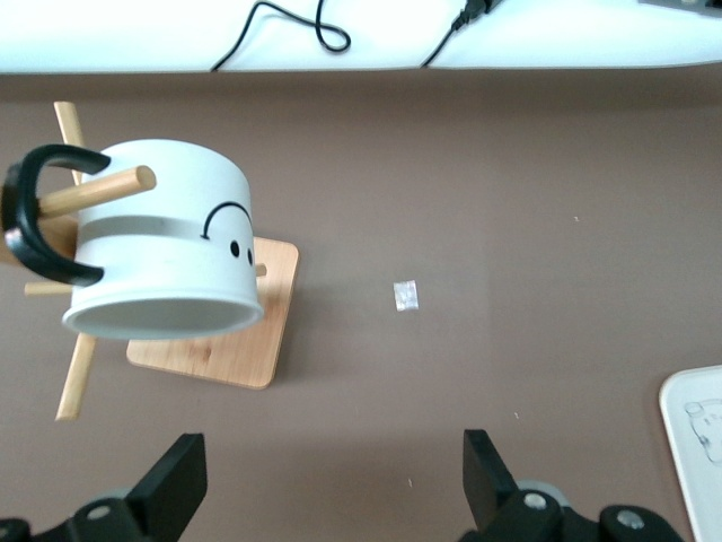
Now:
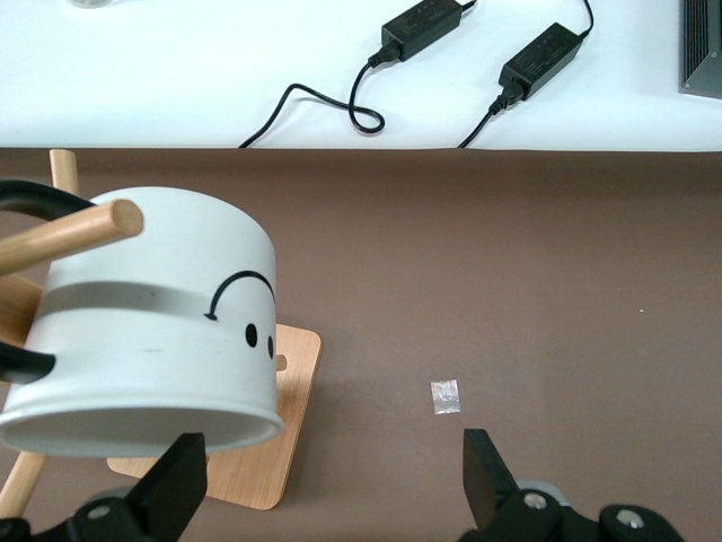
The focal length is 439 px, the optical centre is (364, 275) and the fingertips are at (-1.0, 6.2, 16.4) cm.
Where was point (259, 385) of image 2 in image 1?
[243, 283]
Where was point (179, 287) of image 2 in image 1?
[180, 217]
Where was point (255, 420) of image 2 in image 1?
[243, 308]
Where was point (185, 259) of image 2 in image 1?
[181, 196]
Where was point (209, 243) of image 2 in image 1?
[197, 182]
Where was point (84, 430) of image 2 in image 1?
[124, 317]
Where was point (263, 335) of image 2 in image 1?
[243, 248]
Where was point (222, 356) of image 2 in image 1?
[215, 264]
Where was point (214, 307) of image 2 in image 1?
[207, 230]
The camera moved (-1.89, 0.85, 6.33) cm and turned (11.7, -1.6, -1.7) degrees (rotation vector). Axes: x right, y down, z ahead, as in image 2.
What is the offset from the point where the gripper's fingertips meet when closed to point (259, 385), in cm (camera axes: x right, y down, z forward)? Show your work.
Match in image 1: (243, 283)
Lens distortion: small
Without the rotation = (243, 283) rotated by (-11.7, 1.6, 1.7) degrees = (252, 370)
Shift in y = 370 − 385 = -15 px
Pixels from centre = 370 − 275 = 95 px
Depth = (focal length × move down − pixels from centre × move ahead) / shift = (439 × 0.85 − 95 × 6.33) / (-15) = (373.15 − 601.35) / (-15) = -228.2 / (-15) = 15.2 cm
Right of the camera = (x − centre x) × depth / focal length = (259 − 364) × 15.2 / 439 = -3.6 cm
Down from the camera = (y − centre y) × depth / focal length = (385 − 275) × 15.2 / 439 = 3.8 cm
Offset = (right, down, depth) − fingertips = (-3.6, 3.8, 15.2) − (-1.0, 6.2, 16.4) = (-2.6, -2.4, -1.2) cm
Between the fingers? no
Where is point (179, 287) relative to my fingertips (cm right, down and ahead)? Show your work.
Match in image 1: (180, 217)
Lens distortion: small, but the parallax is too slight for a reliable depth
Estimated depth ≈ 14.7 cm
Right of the camera = (x − centre x) × depth / focal length = (179 − 364) × 14.7 / 439 = -6.2 cm
Down from the camera = (y − centre y) × depth / focal length = (287 − 275) × 14.7 / 439 = 0.4 cm
Offset = (right, down, depth) − fingertips = (-6.2, 0.4, 14.7) − (-1.0, 6.2, 16.4) = (-5.2, -5.8, -1.7) cm
Between the fingers? no
